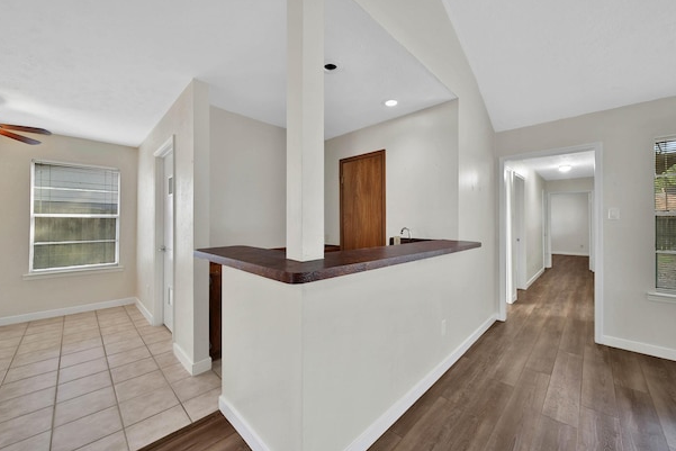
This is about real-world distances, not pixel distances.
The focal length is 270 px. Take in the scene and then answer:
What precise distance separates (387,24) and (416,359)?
88.9 inches

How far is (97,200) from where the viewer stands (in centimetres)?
393

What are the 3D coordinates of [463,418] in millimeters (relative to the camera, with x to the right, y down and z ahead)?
(801, 1236, 1717)

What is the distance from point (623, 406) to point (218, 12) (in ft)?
12.1

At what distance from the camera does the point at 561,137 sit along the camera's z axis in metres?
3.03

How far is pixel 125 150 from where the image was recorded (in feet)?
13.5

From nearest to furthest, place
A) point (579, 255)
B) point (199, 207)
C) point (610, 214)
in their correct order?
point (199, 207) → point (610, 214) → point (579, 255)

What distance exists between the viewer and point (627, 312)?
106 inches

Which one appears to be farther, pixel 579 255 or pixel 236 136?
pixel 579 255

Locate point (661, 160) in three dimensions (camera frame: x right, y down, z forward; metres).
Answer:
(3.02, -0.61, 2.53)

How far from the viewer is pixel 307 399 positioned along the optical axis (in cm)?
119

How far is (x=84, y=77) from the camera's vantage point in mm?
2195

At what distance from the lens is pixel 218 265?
2.65 m

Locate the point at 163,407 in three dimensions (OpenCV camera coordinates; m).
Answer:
(-1.20, 1.26, 1.82)

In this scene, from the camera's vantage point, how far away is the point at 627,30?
2122 millimetres

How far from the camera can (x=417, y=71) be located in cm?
213

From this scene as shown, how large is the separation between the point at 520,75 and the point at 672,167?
5.20ft

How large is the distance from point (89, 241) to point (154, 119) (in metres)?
2.28

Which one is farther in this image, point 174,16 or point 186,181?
point 186,181

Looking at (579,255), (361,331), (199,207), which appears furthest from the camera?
(579,255)

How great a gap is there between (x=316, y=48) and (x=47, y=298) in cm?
481

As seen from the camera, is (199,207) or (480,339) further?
(480,339)

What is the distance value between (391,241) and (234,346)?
6.35ft
